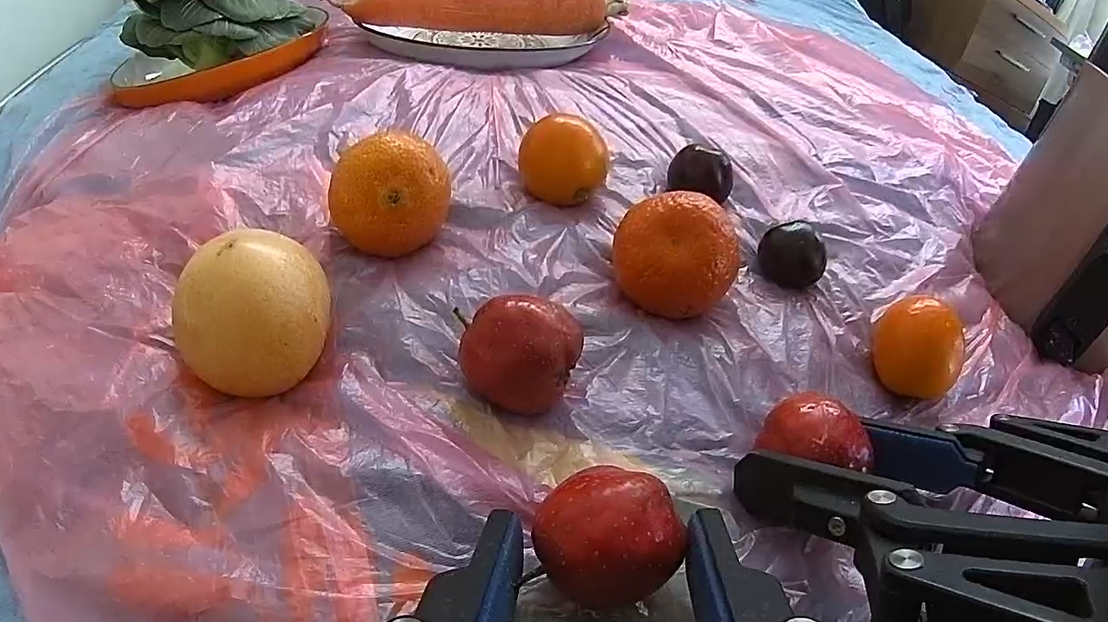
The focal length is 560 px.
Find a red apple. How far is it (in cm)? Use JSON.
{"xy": [608, 535], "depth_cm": 10.7}
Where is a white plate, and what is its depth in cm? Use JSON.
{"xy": [434, 43], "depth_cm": 27.8}
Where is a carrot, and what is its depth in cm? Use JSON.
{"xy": [476, 4], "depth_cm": 30.1}
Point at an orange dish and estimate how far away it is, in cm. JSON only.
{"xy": [170, 88], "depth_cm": 22.4}
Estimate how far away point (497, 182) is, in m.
0.22
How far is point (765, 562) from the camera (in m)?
0.14
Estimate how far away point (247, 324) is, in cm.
12.7
